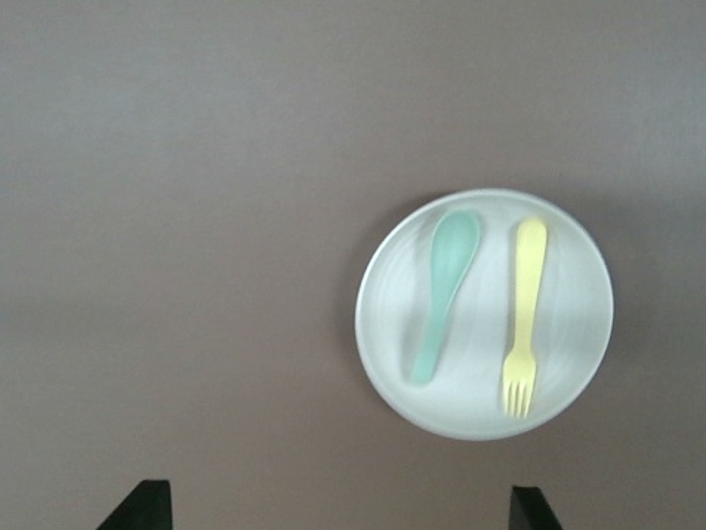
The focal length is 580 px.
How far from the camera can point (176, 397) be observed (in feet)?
1.592

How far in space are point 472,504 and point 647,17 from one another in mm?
417

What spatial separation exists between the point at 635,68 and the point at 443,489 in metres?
0.375

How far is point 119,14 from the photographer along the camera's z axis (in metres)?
0.431

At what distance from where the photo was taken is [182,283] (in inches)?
18.38

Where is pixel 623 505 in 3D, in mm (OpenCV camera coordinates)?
(244, 216, 490)

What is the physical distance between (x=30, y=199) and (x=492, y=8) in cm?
37.8

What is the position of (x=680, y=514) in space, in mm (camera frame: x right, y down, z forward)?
(296, 225, 490)

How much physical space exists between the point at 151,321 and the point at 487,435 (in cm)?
29.2

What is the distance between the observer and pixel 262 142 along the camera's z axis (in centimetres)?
44.5

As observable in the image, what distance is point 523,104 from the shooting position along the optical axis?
0.434 meters

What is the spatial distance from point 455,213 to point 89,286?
0.297m

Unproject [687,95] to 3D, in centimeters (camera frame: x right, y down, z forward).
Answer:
(25.2, -12.8, 42.7)

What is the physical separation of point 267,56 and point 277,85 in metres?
0.021

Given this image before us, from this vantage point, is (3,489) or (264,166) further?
(3,489)

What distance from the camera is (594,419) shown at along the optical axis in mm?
478

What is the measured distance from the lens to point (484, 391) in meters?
0.472

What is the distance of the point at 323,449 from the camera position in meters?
0.490

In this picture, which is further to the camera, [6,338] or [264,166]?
[6,338]

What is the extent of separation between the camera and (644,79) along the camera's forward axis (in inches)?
16.80
